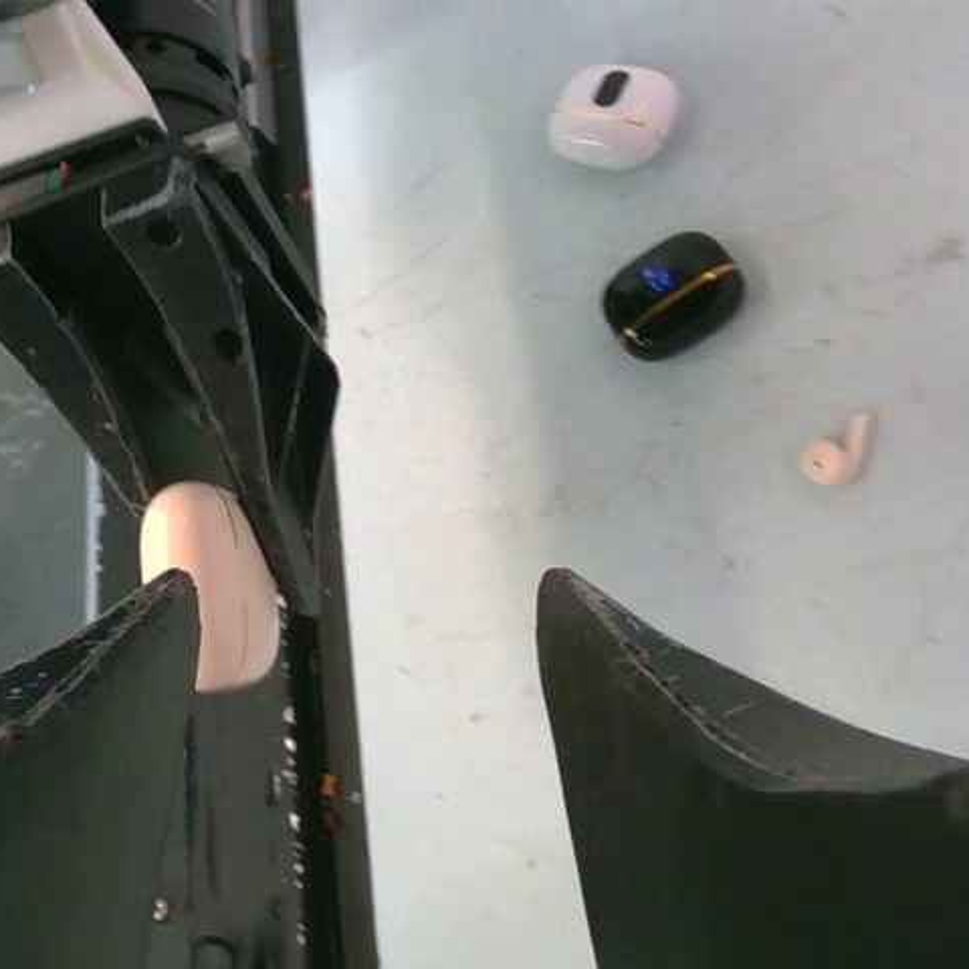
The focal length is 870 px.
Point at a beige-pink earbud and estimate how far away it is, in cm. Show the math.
Location: (834, 459)
Edges: (808, 476), (869, 436)
Span in pixels = √((869 − 808)² + (476 − 436)²) = 73 px
True span ≈ 2.7 cm
Depth = focal length × true span ÷ span in pixels = 870 × 2.7 ÷ 73 = 32.2 cm
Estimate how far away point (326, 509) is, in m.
0.425
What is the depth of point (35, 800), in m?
0.080
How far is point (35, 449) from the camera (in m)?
0.535
